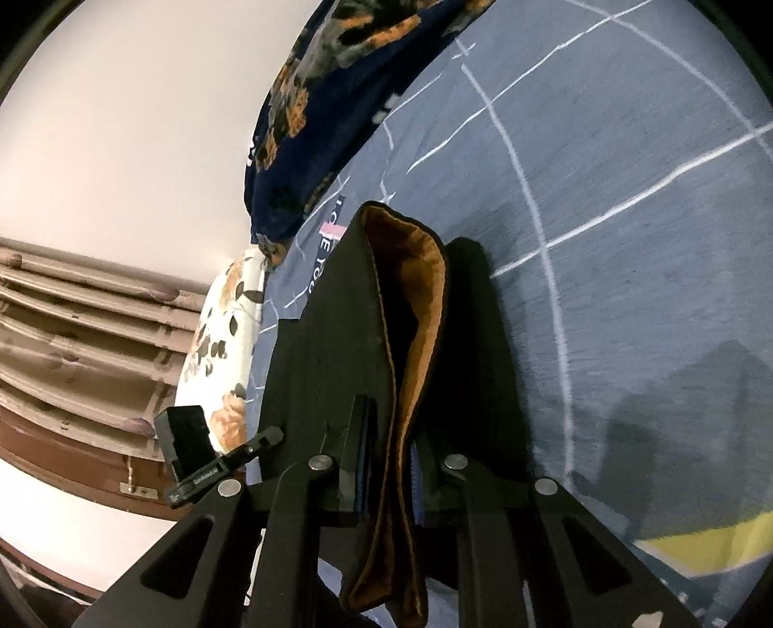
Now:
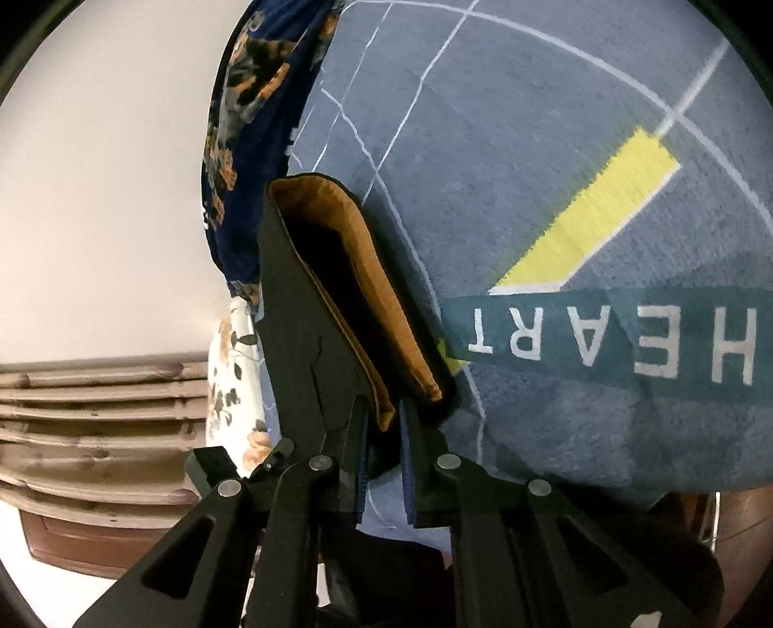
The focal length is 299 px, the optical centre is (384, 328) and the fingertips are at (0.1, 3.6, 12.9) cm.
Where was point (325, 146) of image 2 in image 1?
[447, 139]
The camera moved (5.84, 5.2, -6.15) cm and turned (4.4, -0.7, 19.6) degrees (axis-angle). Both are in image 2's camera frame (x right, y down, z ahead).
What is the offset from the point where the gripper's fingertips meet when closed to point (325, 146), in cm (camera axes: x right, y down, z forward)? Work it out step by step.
Match in image 1: (447, 139)
Lens distortion: too large to triangulate
Estimated depth ≈ 24.9 cm
Right of the camera ≈ -5.8 cm
Down from the camera ≈ -17.9 cm
Offset = (right, down, depth) - fingertips = (-5.8, -17.9, 24.9) - (0.1, 3.6, 12.9) = (-5.9, -21.5, 12.0) cm
Would the fingertips close on that exact spot? no
